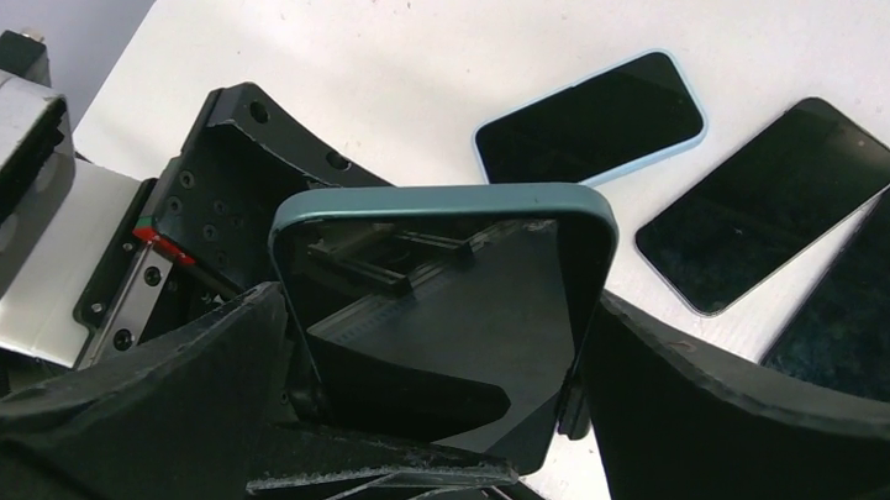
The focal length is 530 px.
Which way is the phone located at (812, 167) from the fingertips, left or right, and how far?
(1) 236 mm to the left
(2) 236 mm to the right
(2) 236 mm to the right
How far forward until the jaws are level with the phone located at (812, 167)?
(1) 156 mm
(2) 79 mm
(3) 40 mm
(1) 156 mm
